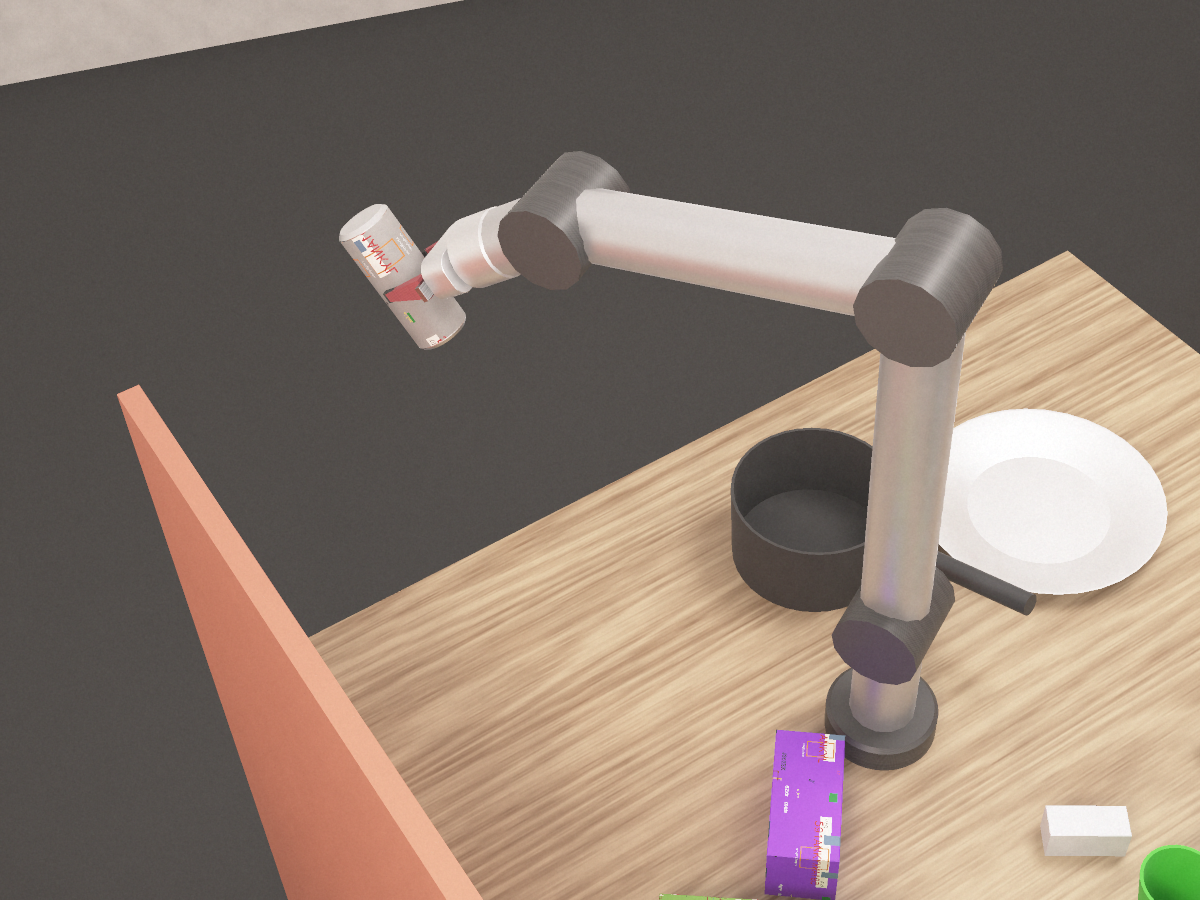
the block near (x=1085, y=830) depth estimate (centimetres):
162
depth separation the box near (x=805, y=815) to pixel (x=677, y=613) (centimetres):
24
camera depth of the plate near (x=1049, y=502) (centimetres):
192
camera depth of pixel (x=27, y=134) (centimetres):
347
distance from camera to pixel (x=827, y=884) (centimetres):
160
